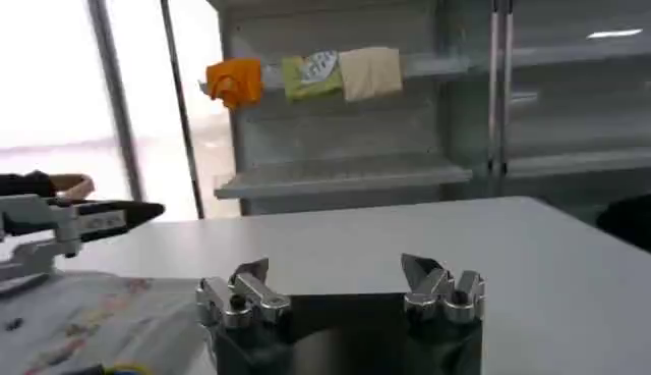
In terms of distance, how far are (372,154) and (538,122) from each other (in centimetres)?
72.5

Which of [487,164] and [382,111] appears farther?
[382,111]

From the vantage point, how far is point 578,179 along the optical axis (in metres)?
1.446

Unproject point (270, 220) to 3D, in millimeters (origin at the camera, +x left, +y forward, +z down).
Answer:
(109, 619, 49)

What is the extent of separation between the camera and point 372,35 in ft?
4.693

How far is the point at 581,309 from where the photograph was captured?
0.300m

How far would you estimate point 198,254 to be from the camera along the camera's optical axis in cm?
49.6

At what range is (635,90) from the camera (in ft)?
4.633

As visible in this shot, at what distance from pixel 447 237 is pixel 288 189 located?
77.8cm

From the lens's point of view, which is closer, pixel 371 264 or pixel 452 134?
pixel 371 264

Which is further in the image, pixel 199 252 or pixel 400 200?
pixel 400 200

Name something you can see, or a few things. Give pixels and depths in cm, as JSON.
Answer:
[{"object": "shirt", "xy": [98, 323], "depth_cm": 33.7}]

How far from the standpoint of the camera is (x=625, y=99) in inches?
55.95

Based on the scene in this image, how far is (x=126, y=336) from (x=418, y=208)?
47.8 centimetres

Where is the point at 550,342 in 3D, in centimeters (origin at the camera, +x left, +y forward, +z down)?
(-17.4, 26.3, 11.7)

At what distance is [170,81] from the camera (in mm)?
1711

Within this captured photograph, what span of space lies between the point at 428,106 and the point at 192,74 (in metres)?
1.151

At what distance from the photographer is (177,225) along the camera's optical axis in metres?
0.638
